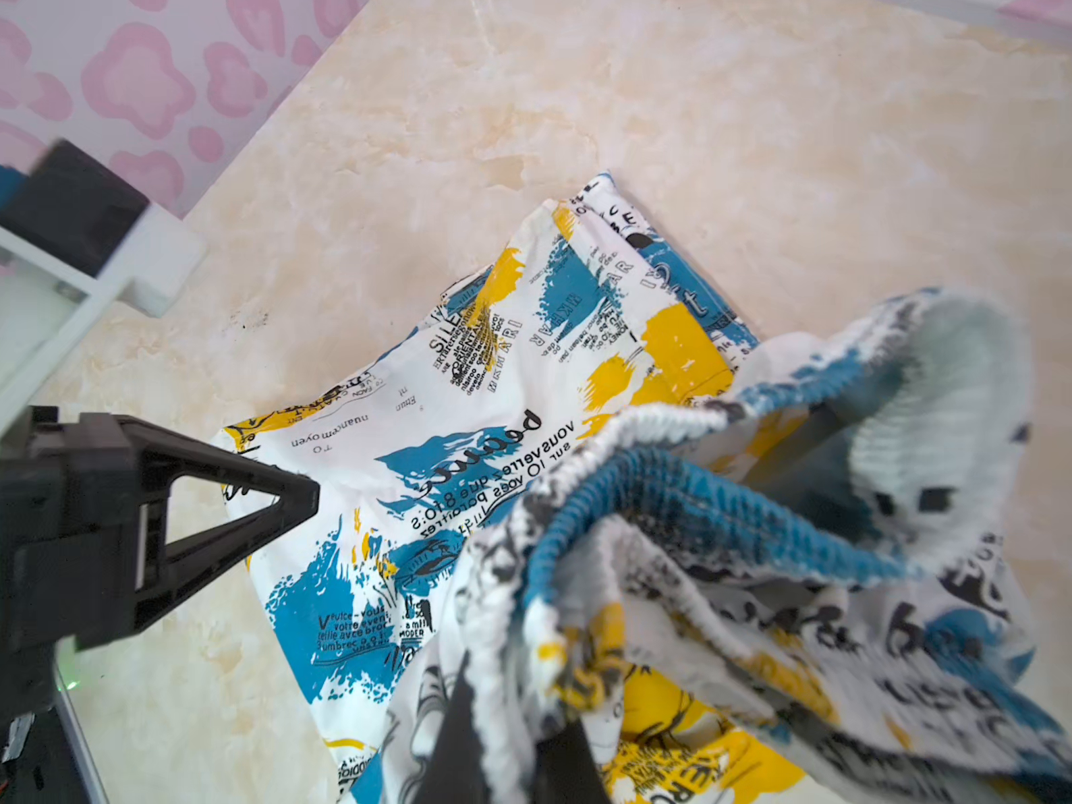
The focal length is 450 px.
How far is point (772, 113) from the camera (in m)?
0.294
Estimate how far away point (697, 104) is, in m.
0.311
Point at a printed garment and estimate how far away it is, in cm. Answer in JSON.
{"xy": [590, 327], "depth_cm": 27.8}
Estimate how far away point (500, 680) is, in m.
0.067
